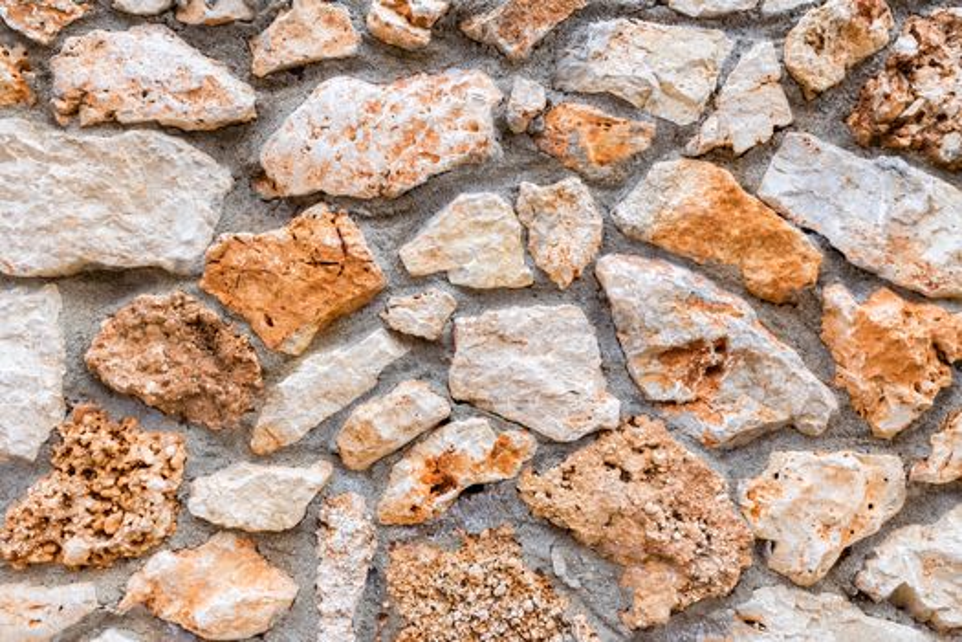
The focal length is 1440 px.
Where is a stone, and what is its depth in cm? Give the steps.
Position in the image: (378, 142)
Edges: (261, 164), (499, 101)
Apparent size = √((499 - 261)² + (164 - 101)²) = 246 px
Physical size ≈ 33.0 cm
Depth = focal length · physical size / apparent size = 1440 · 33.0 / 246 = 193.2 cm
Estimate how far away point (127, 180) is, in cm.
187.4
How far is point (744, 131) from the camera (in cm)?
196.9
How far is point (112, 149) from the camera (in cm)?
187.1
